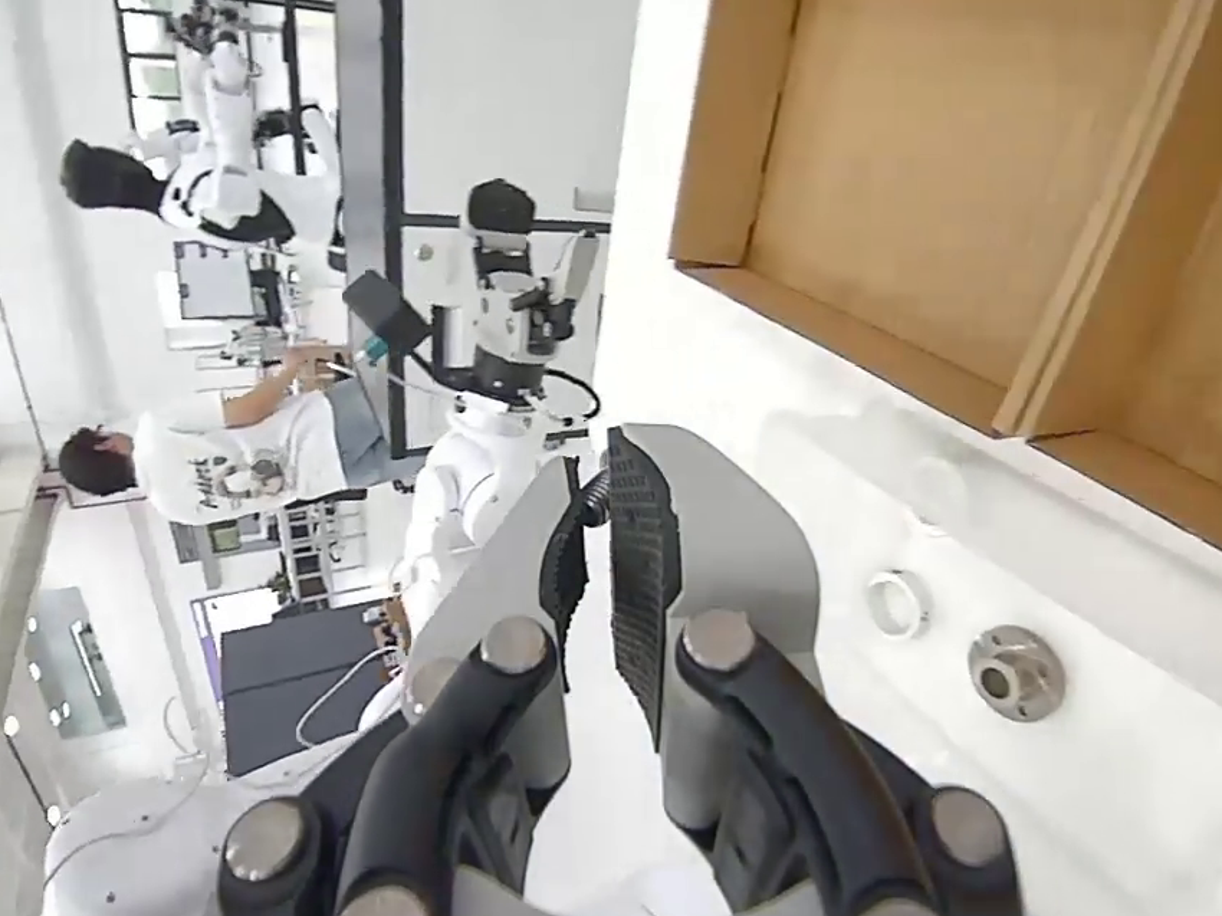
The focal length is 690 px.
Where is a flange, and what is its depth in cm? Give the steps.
Location: (1014, 672)
Edges: (986, 703), (1047, 642)
Size in the image = √((1047 − 986)² + (703 − 642)²) = 86 px
Actual size ≈ 5.0 cm
Depth = focal length × actual size / size in the image = 690 × 5.0 / 86 = 40.1 cm
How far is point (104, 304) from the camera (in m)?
5.09
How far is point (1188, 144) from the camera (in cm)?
25.8
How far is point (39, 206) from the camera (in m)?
4.64
